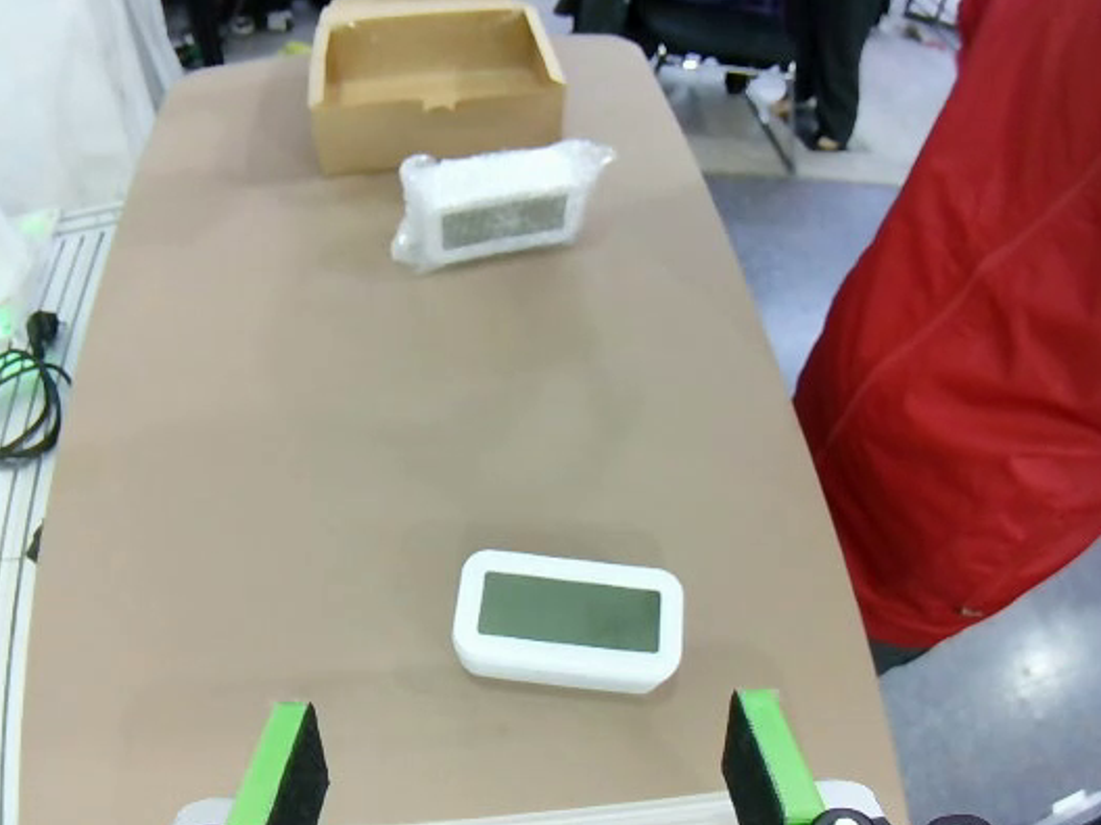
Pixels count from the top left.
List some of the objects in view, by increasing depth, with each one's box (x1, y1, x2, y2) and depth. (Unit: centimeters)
1. white digital clock: [453, 549, 683, 693]; 44.7 cm
2. bubble-wrapped white device: [393, 140, 614, 272]; 58.8 cm

